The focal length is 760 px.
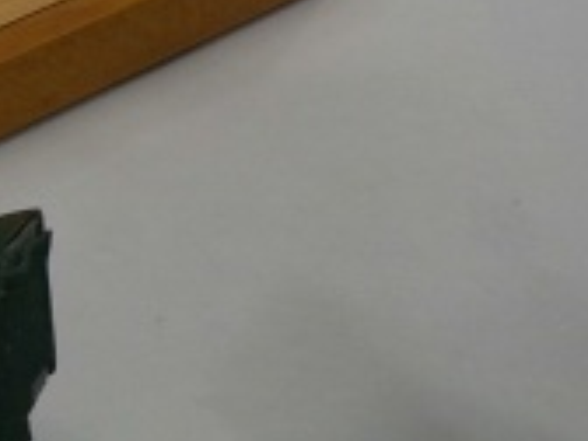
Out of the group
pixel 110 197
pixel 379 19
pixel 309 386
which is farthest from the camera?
pixel 379 19

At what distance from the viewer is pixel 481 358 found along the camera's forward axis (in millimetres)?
138

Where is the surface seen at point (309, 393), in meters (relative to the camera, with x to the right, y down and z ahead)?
(0.003, 0.031, 0.135)

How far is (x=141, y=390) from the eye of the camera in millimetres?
135

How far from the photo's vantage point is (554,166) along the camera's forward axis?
6.29 inches

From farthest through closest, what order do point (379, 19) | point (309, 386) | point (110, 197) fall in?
point (379, 19), point (110, 197), point (309, 386)

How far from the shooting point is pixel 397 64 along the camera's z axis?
176 millimetres

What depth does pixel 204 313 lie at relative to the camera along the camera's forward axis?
143mm

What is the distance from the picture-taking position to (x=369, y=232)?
152 mm

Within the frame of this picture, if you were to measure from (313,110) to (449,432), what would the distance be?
0.075m

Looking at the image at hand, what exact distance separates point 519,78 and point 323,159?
49mm

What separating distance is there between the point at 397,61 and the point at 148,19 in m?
0.057

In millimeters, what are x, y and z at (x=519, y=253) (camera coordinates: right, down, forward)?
(43, 6, 149)

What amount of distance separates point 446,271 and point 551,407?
3.1 cm

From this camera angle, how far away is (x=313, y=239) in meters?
0.151

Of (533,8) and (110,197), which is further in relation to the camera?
(533,8)

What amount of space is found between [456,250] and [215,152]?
0.054m

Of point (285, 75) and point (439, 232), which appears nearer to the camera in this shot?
point (439, 232)

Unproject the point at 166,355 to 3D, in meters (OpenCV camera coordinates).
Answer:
(-0.023, 0.025, 0.139)

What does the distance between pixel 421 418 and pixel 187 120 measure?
0.081 metres

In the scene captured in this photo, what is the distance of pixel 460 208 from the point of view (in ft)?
0.508

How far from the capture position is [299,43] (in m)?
0.180

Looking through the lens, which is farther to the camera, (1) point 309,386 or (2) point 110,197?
(2) point 110,197
